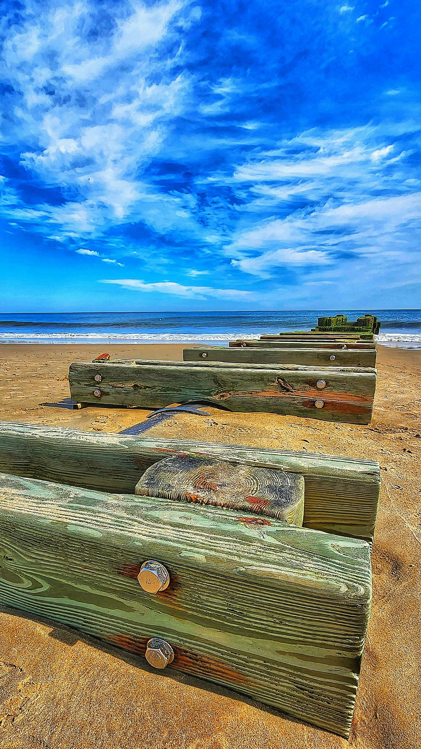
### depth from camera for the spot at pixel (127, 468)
1.49 m

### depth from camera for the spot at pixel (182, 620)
1.10 m

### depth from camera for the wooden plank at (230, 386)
2.71 m

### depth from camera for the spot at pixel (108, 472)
1.51 m

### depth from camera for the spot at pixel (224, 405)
2.76 m

